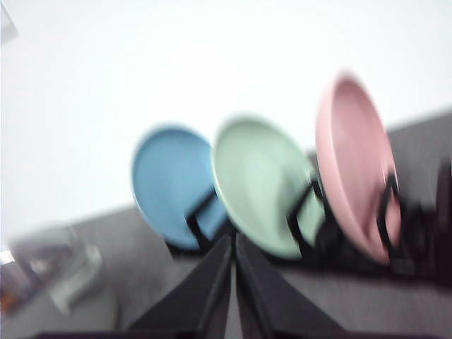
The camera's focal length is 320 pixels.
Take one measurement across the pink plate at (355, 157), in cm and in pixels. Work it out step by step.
Real size ≈ 19.4 cm
Edge pixels: (339, 77), (375, 259)
Size in the image = √((375 − 339)² + (259 − 77)²) = 186 px
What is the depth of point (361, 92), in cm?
40.8
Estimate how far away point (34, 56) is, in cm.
75.8
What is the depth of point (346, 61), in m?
0.669
